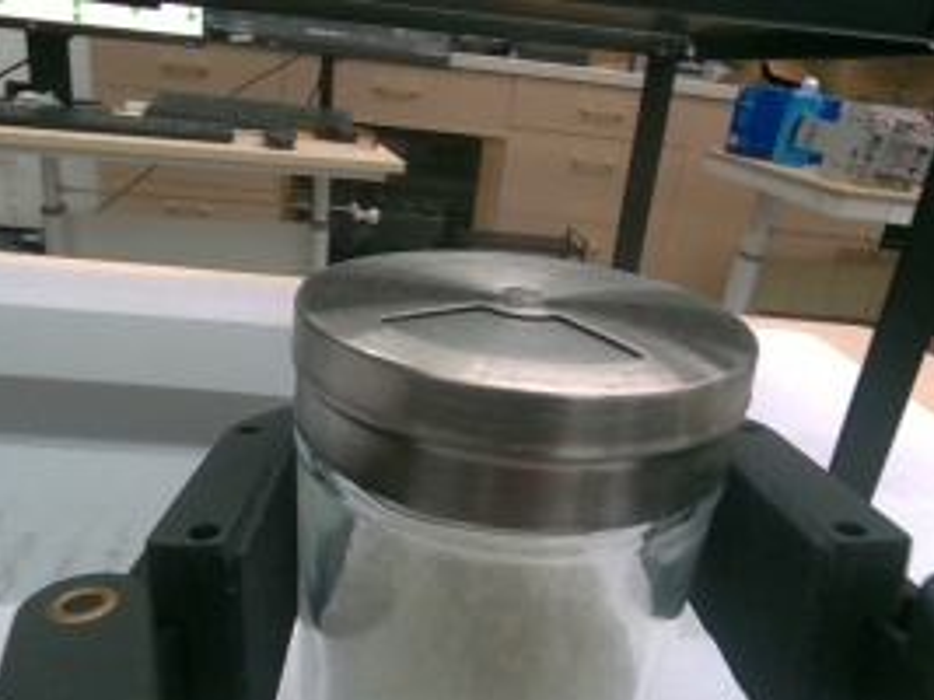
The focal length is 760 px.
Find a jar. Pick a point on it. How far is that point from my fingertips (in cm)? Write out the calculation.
Where the fingertips would meet: pixel (482, 463), depth: about 11.2 cm
Jar: pixel (522, 393), depth: about 7.1 cm
Ahead = object depth - fingertip depth = 7.1 - 11.2 = -4.1 cm
Right of the fingertips: about 0.1 cm
Down from the fingertips: about -0.9 cm
Total distance = sqrt(ahead^2 + right^2 + down^2) = sqrt((-4.1)^2 + 0.1^2 + (-0.9)^2) = 4.2 cm
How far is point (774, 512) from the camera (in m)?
0.085
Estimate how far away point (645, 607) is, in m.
0.086
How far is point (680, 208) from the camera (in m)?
2.507
